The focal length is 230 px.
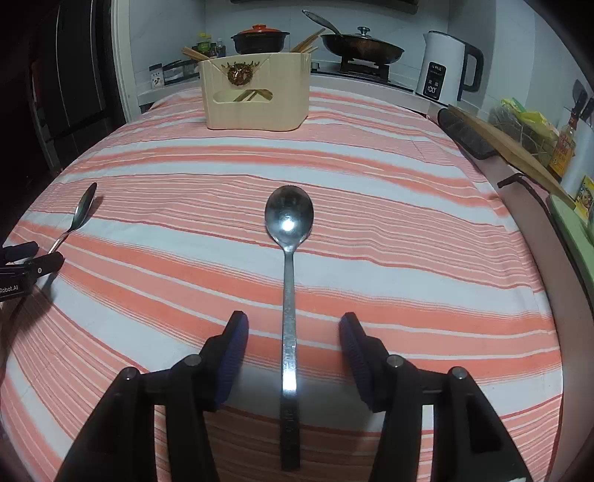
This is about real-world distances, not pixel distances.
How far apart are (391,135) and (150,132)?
454 mm

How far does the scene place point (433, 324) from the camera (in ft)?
0.395

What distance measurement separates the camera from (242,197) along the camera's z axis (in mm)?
195

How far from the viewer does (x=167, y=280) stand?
138 mm

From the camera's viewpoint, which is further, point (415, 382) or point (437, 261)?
point (437, 261)

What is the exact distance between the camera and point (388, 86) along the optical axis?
504mm

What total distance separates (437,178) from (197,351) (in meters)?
0.301

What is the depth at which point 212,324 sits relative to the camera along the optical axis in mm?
121

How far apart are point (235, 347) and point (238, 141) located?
0.277 m

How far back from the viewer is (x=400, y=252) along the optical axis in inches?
6.21

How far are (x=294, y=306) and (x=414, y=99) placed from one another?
67.3cm

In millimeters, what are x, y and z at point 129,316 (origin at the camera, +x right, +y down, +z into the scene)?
(-108, 39, 118)

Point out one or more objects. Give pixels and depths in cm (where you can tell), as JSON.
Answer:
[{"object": "cream utensil holder", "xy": [256, 96], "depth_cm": 26.8}, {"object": "plain-handled spoon", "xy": [289, 281], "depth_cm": 14.1}, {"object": "white kettle", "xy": [444, 70]}]

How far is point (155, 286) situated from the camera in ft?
0.442

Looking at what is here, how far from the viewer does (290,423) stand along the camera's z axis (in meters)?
0.087

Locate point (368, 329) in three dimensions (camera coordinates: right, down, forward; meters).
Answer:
(0.043, 0.042, 0.122)

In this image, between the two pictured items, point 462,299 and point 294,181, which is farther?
point 294,181

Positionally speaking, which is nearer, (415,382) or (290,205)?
(415,382)
